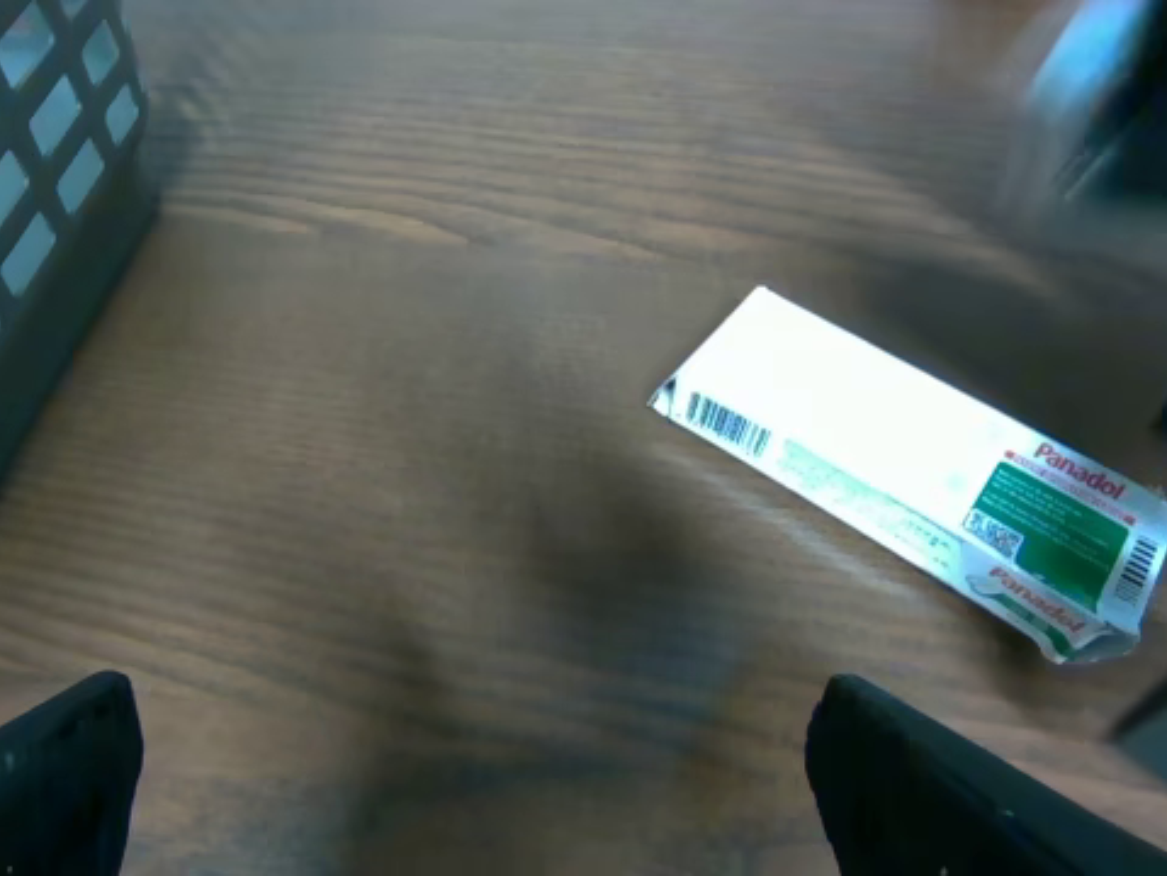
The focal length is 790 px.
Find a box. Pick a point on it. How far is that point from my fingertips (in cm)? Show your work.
Where the fingertips would meet: pixel (459, 719), depth ≈ 9.5 cm
Box: pixel (1032, 526), depth ≈ 20.2 cm
Forward = object depth − fingertip depth = 20.2 − 9.5 = 10.7 cm
Right of the fingertips ≈ 14.7 cm
Down from the fingertips ≈ -1.1 cm
Distance = √(forward² + right² + down²) = √(10.7² + 14.7² + (-1.1)²) = 18.2 cm
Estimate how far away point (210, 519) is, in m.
0.24
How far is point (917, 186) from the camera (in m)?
0.30
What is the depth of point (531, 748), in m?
0.20
